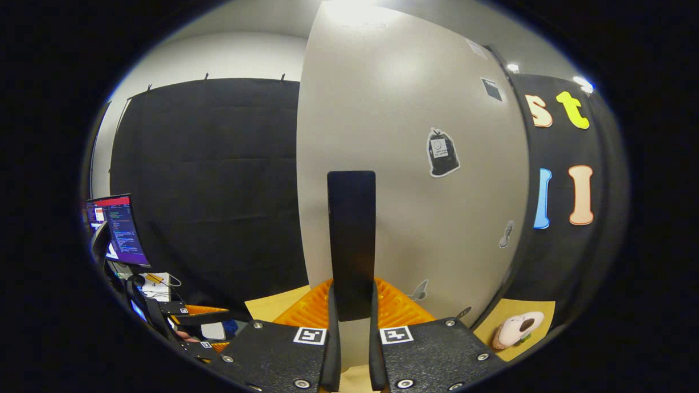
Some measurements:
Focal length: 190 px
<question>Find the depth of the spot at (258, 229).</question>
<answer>The camera is 549 millimetres from the spot at (258, 229).</answer>
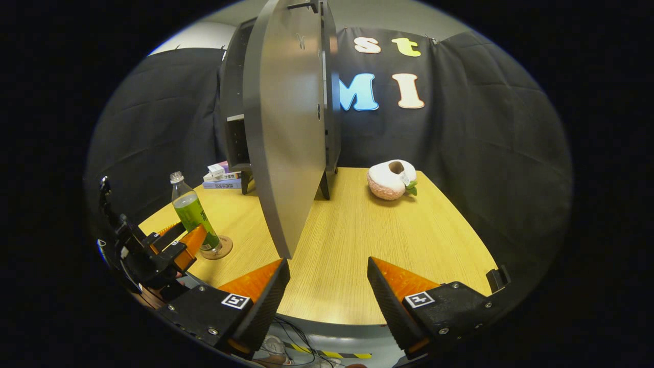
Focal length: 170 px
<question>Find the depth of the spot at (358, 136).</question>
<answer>The camera is 806 millimetres from the spot at (358, 136).</answer>
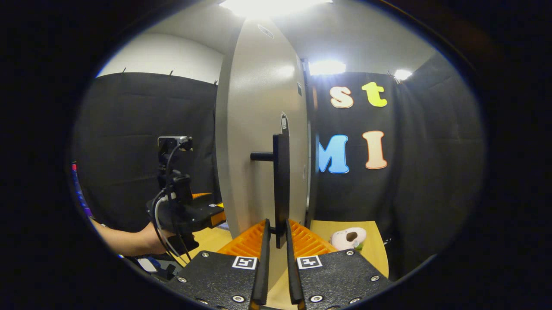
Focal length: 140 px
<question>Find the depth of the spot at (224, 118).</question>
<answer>The camera is 106 millimetres from the spot at (224, 118).</answer>
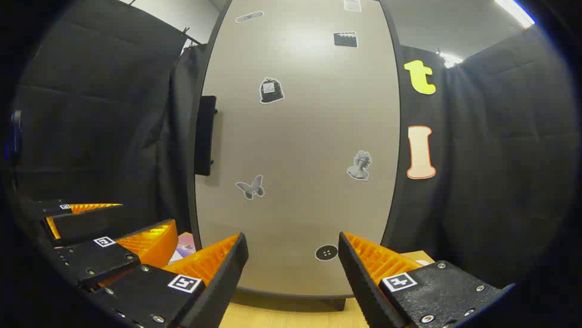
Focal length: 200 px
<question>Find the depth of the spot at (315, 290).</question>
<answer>The camera is 343 millimetres from the spot at (315, 290).</answer>
